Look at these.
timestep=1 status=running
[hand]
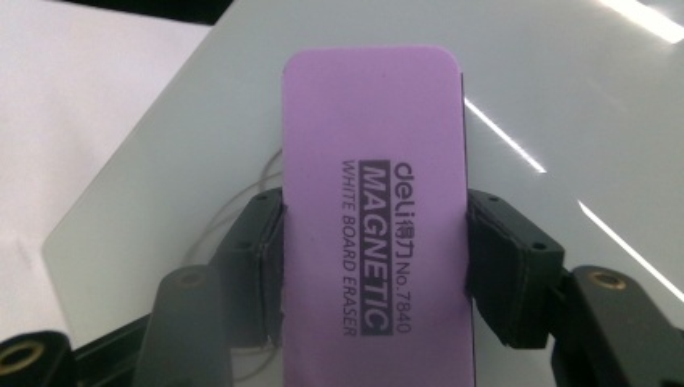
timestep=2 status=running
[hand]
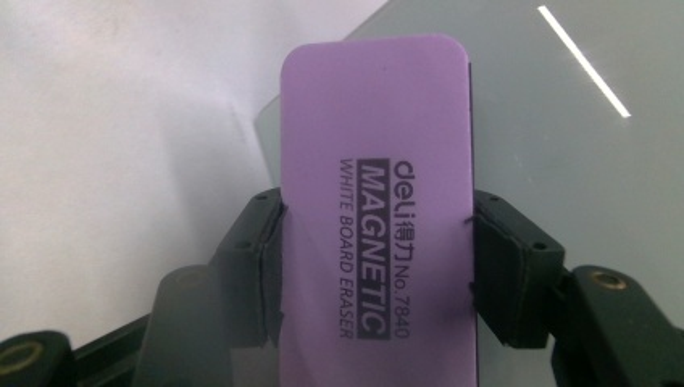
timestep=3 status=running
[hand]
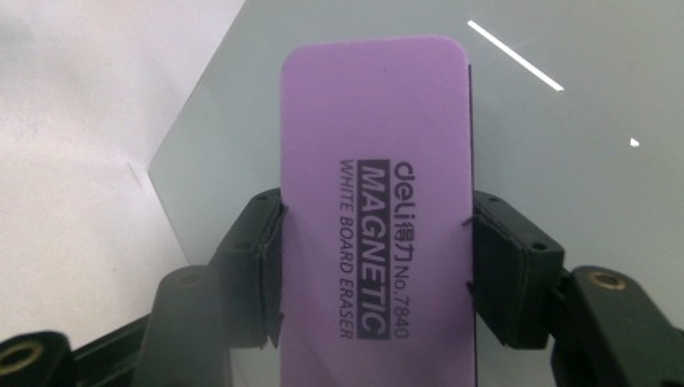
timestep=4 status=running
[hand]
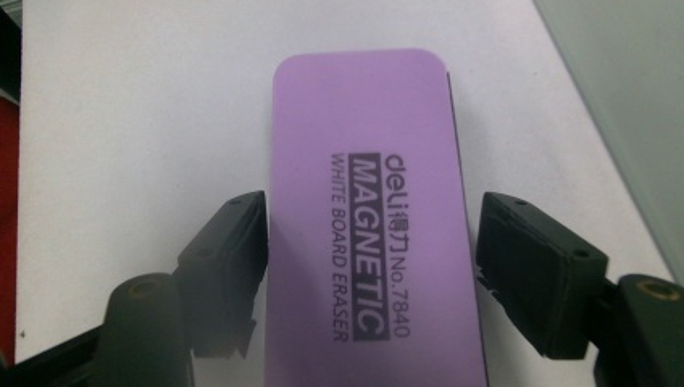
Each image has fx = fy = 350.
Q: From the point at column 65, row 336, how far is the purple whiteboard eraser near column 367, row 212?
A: about 105 mm
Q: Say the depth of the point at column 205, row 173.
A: about 124 mm
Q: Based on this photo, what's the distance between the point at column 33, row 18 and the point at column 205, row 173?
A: about 109 mm
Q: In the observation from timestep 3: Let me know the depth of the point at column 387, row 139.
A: about 79 mm
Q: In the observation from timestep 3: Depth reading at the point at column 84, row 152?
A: about 219 mm
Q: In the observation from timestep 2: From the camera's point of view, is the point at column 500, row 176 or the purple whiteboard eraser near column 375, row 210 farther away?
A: the point at column 500, row 176
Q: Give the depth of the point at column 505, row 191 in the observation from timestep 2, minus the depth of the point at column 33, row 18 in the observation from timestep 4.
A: -44 mm
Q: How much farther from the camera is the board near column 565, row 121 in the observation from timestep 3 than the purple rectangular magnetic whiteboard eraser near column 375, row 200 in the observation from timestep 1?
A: 21 mm
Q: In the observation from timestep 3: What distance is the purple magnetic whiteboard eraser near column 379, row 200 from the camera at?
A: about 79 mm
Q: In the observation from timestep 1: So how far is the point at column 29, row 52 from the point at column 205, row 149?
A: about 275 mm
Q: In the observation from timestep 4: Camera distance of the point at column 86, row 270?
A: about 116 mm
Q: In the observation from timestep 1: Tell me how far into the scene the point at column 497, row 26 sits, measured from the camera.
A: about 136 mm
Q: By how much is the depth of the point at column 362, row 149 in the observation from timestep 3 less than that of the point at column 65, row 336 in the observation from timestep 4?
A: 31 mm
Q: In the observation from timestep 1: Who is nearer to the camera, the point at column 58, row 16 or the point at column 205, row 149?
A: the point at column 205, row 149
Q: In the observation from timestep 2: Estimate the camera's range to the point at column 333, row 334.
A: about 80 mm
